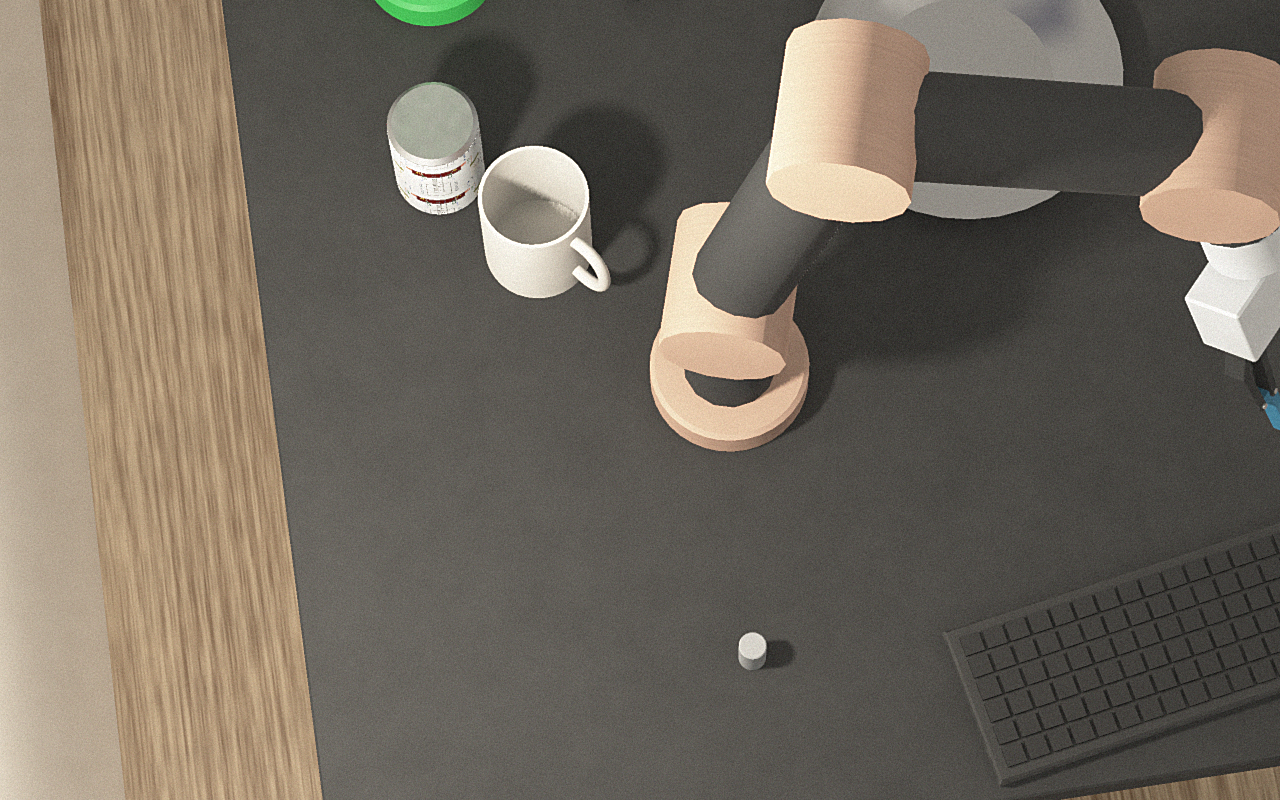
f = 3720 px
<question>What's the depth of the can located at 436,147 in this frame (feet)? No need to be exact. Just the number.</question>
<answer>10</answer>
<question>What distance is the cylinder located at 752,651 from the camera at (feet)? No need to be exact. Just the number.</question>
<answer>10</answer>
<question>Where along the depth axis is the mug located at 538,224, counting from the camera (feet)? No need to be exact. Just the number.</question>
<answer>10</answer>
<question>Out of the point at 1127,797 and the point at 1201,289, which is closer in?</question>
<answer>point at 1201,289</answer>
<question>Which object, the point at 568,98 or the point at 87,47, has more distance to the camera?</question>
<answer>point at 87,47</answer>
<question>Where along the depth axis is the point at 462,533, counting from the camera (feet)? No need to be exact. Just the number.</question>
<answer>10</answer>
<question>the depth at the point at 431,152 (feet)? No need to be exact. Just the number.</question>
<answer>10</answer>
